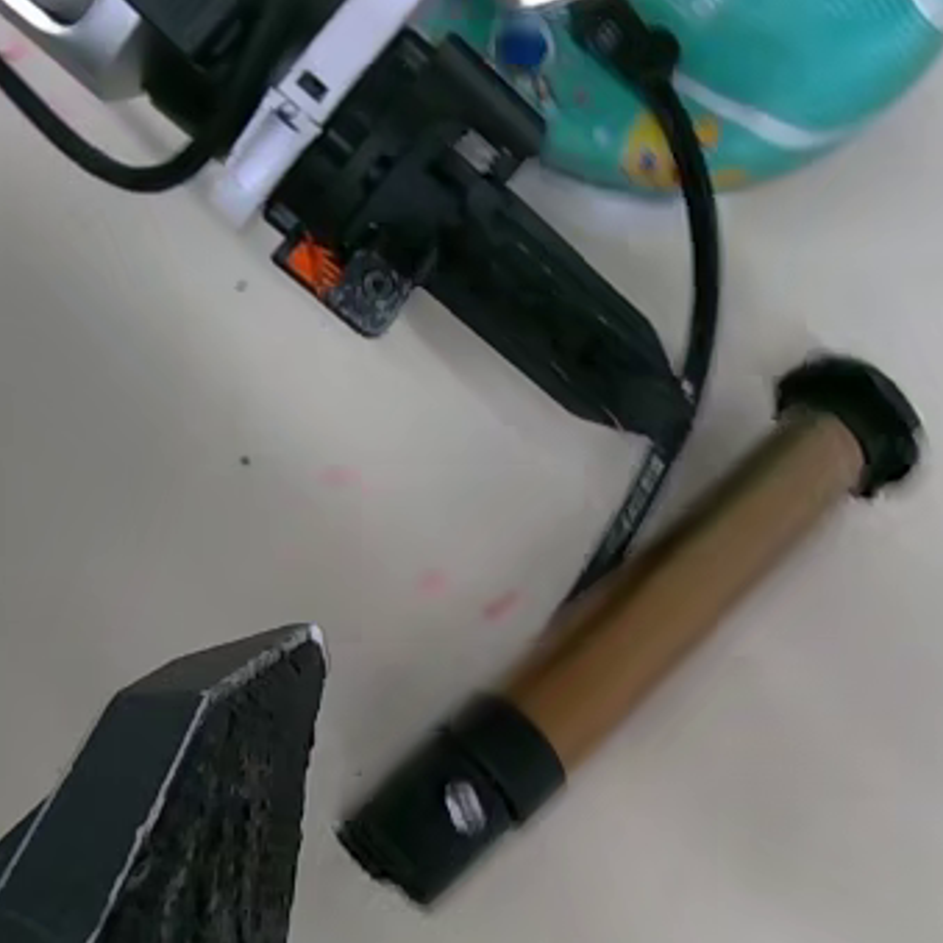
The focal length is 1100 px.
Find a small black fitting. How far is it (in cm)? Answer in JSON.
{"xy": [838, 388], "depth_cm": 30.7}
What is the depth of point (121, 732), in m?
0.072
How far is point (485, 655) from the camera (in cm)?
28.6
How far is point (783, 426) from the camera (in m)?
0.309
